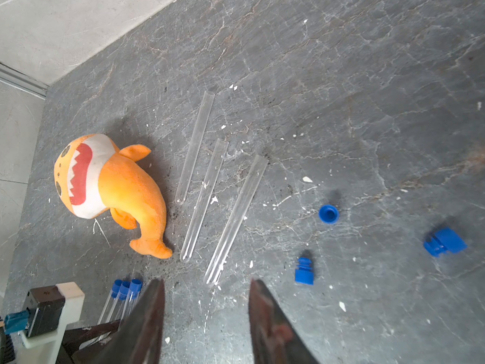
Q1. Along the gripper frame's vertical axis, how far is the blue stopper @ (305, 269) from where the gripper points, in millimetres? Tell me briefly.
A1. It's 92 millimeters down in the gripper's frame.

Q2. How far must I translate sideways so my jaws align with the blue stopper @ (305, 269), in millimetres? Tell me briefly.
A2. It comes to 86 millimeters right.

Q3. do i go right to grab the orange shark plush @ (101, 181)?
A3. No.

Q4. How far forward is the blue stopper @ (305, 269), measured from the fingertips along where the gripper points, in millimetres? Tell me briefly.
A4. 84 millimeters forward.

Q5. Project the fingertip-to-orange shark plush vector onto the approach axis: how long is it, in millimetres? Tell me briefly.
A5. Estimated 201 millimeters.

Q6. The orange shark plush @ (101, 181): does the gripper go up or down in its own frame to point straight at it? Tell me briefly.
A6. Go down.

